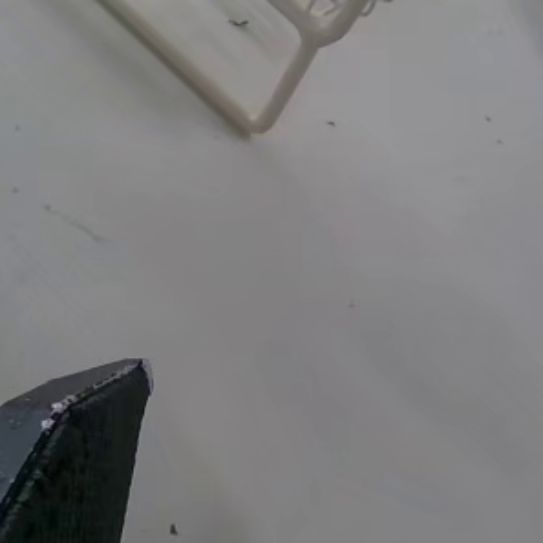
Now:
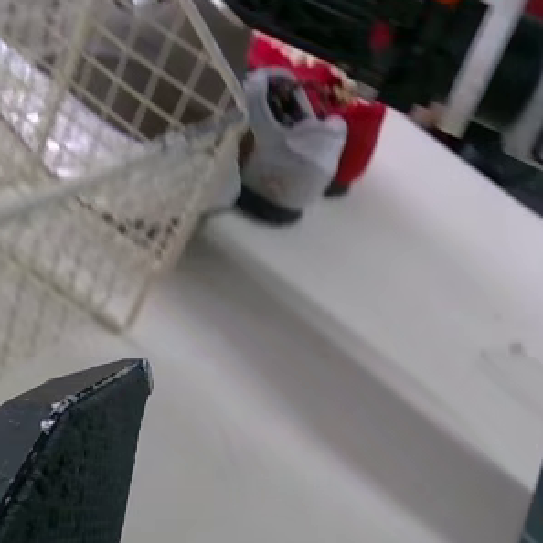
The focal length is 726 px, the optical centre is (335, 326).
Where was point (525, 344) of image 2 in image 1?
out of view
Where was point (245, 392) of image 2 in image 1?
out of view
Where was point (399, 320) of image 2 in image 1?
out of view
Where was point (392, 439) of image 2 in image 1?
out of view
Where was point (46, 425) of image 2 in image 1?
on the gripper
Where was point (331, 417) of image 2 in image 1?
out of view
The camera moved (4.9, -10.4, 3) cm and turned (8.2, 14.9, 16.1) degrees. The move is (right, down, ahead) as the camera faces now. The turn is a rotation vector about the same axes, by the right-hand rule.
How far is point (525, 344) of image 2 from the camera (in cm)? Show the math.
Match in image 1: out of view, so can't triangulate
Depth ~ 46.3 cm
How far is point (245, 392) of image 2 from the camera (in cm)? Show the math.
Match in image 1: out of view, so can't triangulate
Depth ~ 30.0 cm
